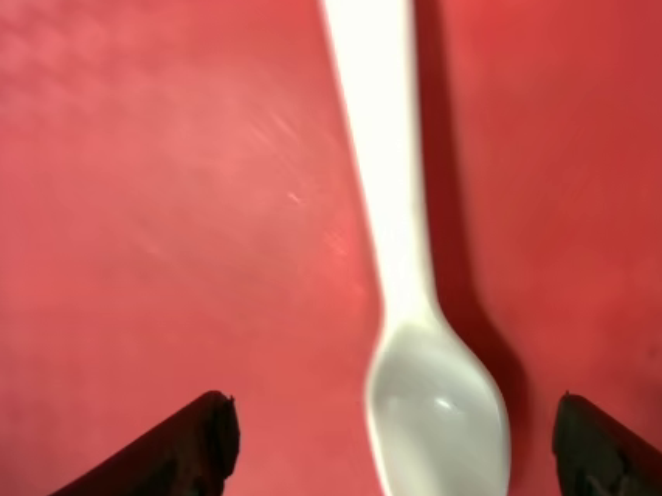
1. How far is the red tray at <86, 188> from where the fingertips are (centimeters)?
12.7 cm
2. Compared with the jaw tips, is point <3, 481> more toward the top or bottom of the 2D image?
bottom
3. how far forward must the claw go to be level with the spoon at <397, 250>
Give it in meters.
0.030 m
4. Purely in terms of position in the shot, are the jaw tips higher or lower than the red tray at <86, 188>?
lower
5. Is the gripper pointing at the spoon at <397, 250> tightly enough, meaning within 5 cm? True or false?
true
